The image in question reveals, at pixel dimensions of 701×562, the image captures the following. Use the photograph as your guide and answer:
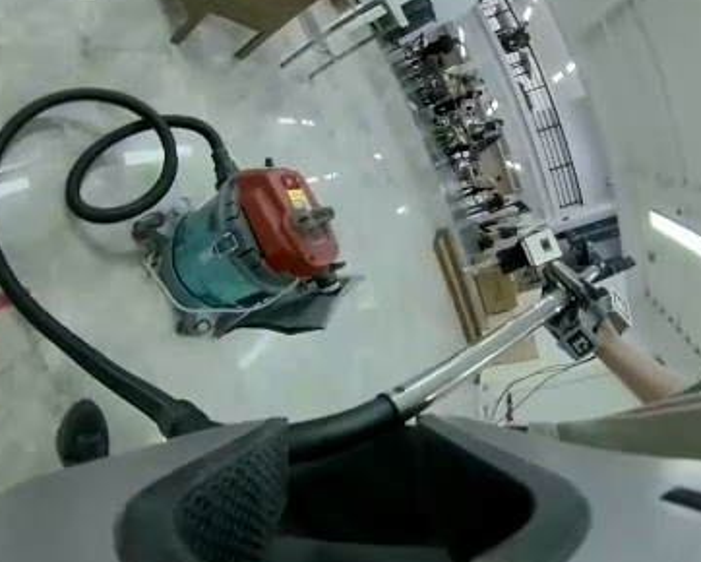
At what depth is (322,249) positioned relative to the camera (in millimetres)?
672

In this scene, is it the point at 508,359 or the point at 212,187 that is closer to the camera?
the point at 212,187

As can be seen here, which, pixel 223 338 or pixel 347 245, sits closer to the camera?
pixel 223 338

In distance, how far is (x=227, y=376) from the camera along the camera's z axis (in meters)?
0.832

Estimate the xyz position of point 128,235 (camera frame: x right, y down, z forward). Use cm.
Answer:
(-59.1, -12.1, 66.8)

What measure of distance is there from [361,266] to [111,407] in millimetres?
1479

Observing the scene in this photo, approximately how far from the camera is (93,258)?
0.574m

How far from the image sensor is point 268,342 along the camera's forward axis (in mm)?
1013

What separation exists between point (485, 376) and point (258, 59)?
430.2 centimetres

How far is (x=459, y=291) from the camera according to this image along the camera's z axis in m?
4.014

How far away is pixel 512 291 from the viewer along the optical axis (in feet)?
15.483

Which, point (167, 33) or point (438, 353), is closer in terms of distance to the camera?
point (167, 33)

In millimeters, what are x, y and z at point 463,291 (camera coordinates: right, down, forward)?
(1660, 157, 4142)

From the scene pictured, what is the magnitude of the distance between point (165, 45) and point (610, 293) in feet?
5.275

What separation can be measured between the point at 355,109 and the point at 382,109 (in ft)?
4.085

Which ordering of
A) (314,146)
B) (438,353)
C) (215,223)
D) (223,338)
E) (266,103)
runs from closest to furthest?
(215,223)
(223,338)
(266,103)
(314,146)
(438,353)

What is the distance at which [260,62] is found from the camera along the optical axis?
140.3 centimetres

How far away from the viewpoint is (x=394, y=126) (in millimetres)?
3836

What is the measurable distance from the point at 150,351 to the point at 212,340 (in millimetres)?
195

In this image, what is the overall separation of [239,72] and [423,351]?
2322 mm

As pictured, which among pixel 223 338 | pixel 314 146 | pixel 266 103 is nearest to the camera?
pixel 223 338

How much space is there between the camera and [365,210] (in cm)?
211.6

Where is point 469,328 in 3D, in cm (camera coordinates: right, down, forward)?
(175.7, 70.3, 413.2)
